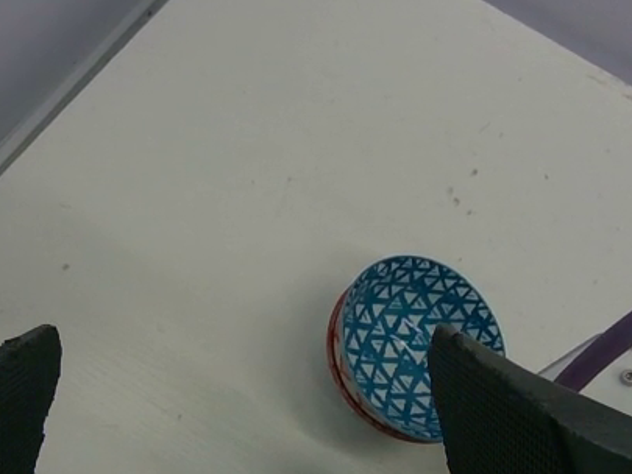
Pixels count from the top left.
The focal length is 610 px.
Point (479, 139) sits 56 centimeters from the camera.
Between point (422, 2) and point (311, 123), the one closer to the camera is point (311, 123).
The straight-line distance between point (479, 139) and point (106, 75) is 33 centimeters.
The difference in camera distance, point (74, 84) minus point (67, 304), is 9 centimeters.
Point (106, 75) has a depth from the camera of 49 centimeters.
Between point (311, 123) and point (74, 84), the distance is 20 centimeters.
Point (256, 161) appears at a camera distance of 49 centimeters.
